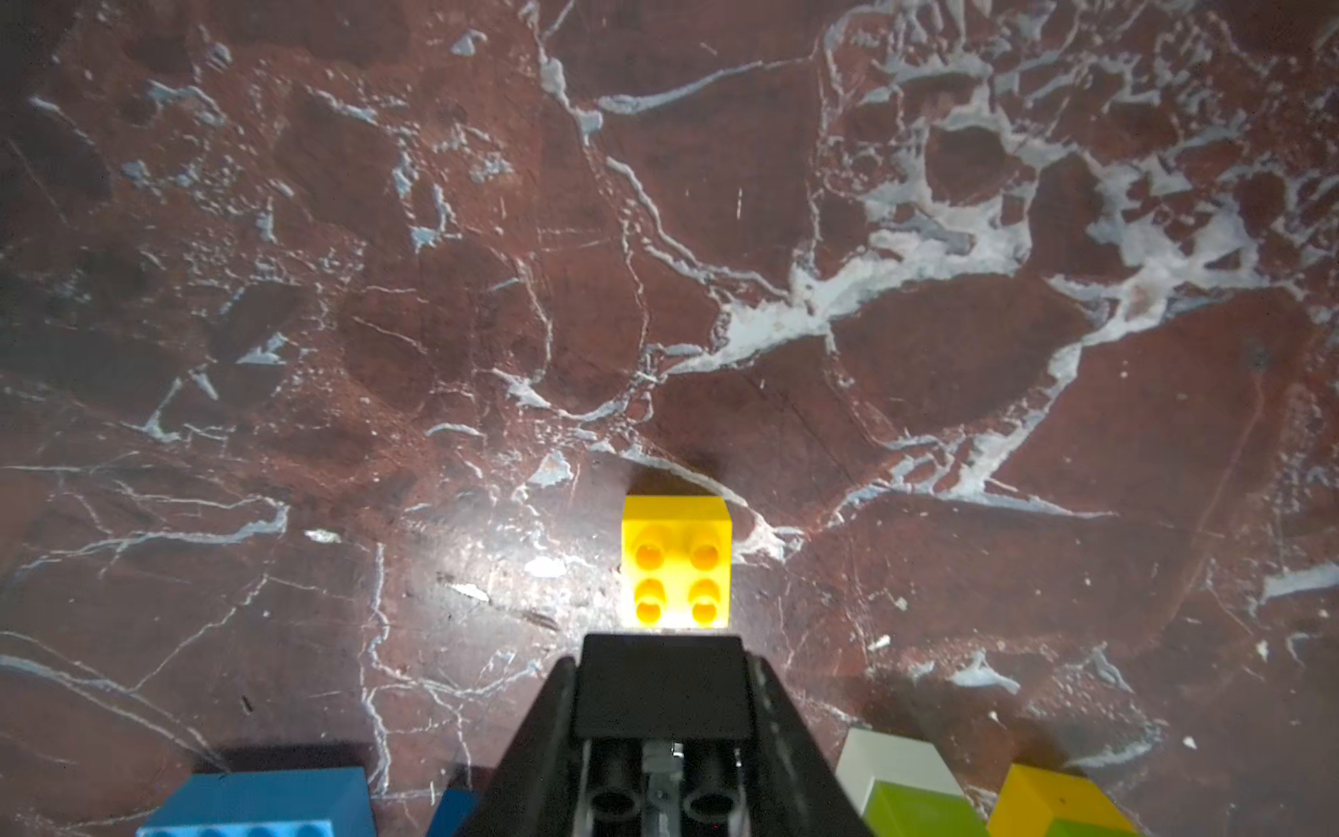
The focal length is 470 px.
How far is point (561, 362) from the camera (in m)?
0.145
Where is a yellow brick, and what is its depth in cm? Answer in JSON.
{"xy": [676, 562], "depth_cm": 13.8}
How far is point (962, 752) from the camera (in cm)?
17.3
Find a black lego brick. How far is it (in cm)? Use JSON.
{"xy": [664, 695], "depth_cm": 8.1}
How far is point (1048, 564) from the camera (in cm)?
15.9
